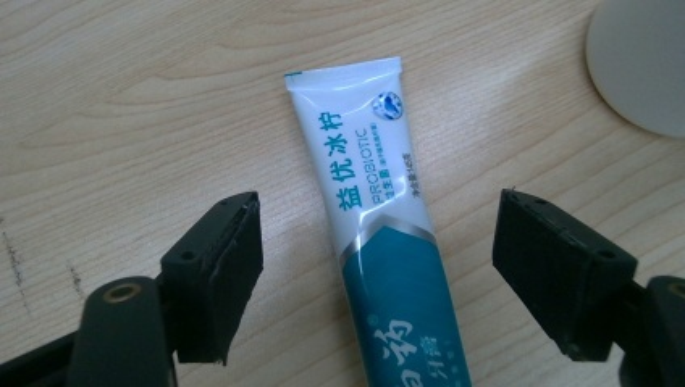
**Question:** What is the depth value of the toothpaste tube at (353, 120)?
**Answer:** 129 millimeters

